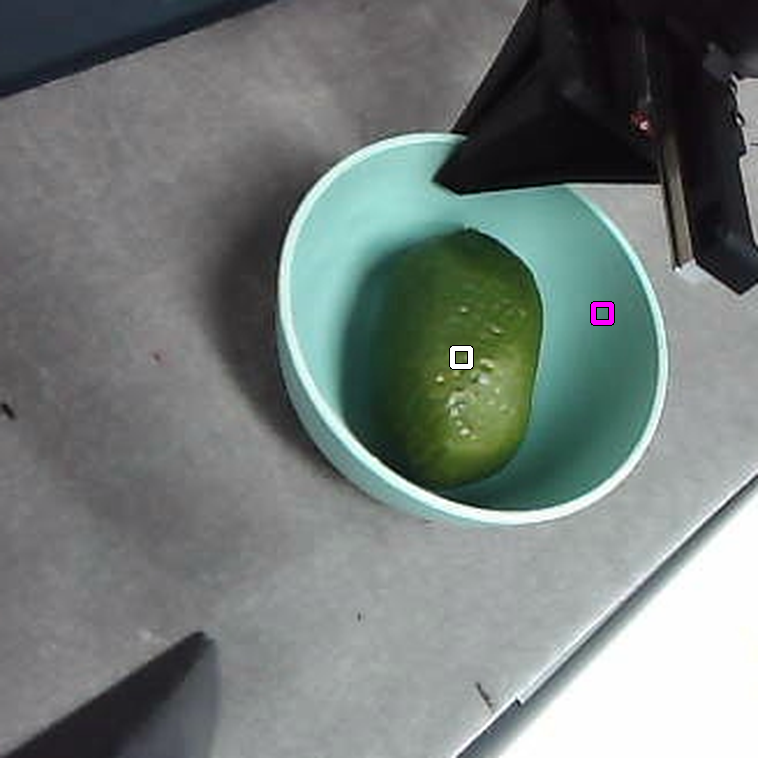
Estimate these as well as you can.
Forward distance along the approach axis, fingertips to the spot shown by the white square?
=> Approximately 18.2 centimeters
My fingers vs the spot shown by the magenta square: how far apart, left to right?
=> Right by 3.3 centimeters
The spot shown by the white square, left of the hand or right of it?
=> Left
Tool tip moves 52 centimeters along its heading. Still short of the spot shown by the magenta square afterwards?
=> No
